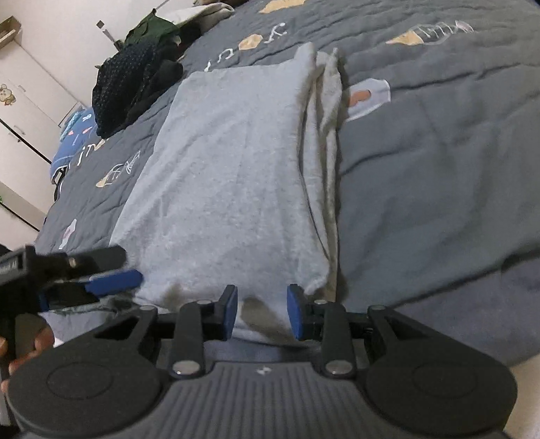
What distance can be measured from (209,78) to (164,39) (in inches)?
32.10

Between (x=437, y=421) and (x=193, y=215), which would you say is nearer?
(x=437, y=421)

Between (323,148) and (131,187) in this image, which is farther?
(131,187)

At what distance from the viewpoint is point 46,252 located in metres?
0.479

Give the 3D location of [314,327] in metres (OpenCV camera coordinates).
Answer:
(0.016, 0.039, 0.088)

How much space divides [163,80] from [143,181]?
42.4 centimetres

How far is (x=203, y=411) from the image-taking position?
41 mm

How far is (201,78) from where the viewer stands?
33.1 centimetres

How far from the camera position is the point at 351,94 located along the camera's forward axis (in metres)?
0.217

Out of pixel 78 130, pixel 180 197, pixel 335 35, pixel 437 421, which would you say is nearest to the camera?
pixel 437 421

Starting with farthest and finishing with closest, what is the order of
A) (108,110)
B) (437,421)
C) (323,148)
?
1. (108,110)
2. (323,148)
3. (437,421)

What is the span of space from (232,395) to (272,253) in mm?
115

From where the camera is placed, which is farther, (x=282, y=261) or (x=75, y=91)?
(x=75, y=91)

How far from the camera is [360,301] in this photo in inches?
5.68

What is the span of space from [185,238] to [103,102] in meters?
0.623

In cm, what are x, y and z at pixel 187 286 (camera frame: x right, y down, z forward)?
(-5.9, 4.8, 17.7)

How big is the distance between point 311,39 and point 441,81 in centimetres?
25.3

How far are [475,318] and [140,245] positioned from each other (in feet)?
0.885

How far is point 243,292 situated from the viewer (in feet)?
0.528

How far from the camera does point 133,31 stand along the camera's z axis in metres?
0.860

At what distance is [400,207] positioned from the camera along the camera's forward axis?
0.148 metres

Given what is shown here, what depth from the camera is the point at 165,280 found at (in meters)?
0.190

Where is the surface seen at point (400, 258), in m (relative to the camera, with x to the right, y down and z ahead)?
(0.077, 0.022, 0.139)
